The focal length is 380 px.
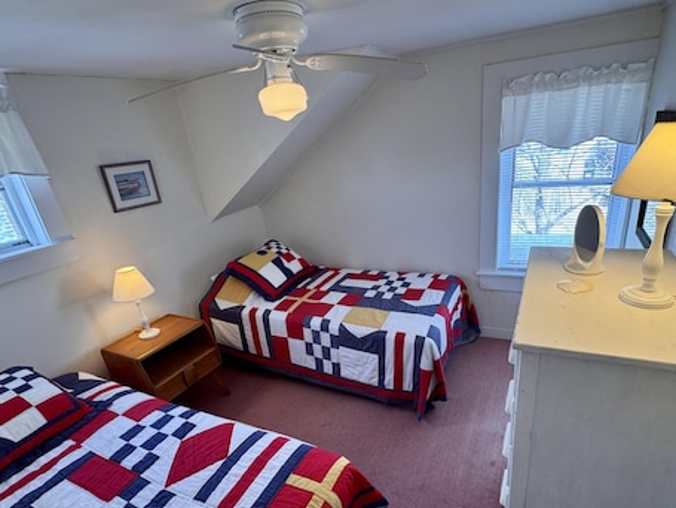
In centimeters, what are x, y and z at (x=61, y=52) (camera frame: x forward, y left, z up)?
(175, 113, 81)

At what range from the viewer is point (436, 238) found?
2.93m

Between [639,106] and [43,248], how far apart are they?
336cm

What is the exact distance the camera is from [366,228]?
318 centimetres

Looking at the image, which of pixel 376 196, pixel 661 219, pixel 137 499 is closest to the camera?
pixel 661 219

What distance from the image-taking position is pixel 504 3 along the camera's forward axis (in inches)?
65.6

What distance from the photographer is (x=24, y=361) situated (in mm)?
2082

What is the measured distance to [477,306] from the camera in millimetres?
2933

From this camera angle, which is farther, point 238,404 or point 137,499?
point 238,404

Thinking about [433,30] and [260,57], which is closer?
[260,57]

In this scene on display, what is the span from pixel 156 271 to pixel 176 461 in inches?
63.1

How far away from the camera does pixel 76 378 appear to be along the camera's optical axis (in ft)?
6.84

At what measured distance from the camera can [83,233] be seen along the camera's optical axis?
7.68 ft

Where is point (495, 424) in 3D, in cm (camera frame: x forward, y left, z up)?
(206, -92, -100)

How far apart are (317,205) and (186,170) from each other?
102 centimetres

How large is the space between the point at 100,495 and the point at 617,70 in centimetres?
313

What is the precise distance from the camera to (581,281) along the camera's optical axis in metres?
1.20

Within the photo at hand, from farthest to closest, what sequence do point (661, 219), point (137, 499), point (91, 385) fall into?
1. point (91, 385)
2. point (137, 499)
3. point (661, 219)

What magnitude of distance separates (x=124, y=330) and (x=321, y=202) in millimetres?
1723

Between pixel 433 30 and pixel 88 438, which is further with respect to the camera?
pixel 433 30

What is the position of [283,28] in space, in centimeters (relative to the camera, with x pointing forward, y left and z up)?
(136, 17, 73)

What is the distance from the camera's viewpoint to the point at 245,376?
2.83m

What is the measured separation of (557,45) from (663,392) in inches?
84.8
